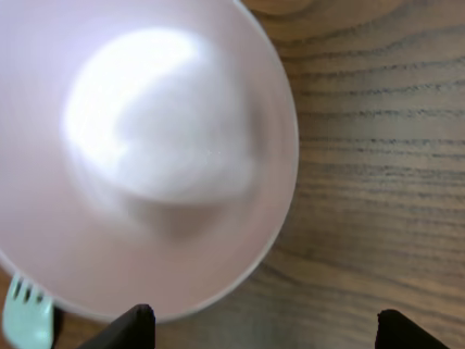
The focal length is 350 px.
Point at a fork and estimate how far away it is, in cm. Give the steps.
Pixel: (29, 310)
Opposite edges: (2, 325), (52, 327)
Size in pixels = √((52 − 2)² + (327 − 325)²) = 50 px
Physical size ≈ 2.6 cm
Depth = focal length × physical size / size in pixels = 350 × 2.6 / 50 = 18.2 cm
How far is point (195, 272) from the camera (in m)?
0.167
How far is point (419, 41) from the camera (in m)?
0.139
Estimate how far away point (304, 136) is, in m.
0.151
